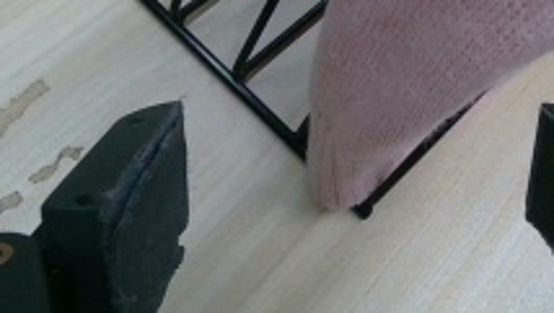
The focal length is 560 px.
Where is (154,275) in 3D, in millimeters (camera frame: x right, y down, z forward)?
(-18, 18, 87)

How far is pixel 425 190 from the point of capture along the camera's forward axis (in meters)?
0.197

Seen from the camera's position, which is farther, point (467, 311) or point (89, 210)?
point (467, 311)

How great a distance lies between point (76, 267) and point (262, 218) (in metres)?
0.120

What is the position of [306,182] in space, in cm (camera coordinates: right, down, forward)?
(1.0, 0.9, 19.4)

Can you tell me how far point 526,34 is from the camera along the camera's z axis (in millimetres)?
94

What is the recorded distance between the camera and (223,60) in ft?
0.673

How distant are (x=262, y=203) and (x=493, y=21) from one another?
11.2 cm

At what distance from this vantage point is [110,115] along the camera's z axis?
196mm

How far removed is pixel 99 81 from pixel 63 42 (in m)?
0.020

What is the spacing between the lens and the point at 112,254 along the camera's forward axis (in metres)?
0.072

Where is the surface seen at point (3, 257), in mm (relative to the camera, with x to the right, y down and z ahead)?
(-32, 12, 69)

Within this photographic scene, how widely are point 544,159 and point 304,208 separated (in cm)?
10.1

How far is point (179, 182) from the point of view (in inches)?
3.94

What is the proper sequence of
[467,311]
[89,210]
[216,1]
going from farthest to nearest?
[216,1]
[467,311]
[89,210]

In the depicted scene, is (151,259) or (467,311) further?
(467,311)

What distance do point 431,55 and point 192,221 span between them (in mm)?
106

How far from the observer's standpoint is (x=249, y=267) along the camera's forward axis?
185 mm

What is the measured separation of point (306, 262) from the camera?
187 mm

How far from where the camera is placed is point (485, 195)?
7.80 inches

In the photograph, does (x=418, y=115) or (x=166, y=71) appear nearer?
(x=418, y=115)

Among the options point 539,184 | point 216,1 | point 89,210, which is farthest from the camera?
point 216,1

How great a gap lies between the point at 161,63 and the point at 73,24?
0.116ft
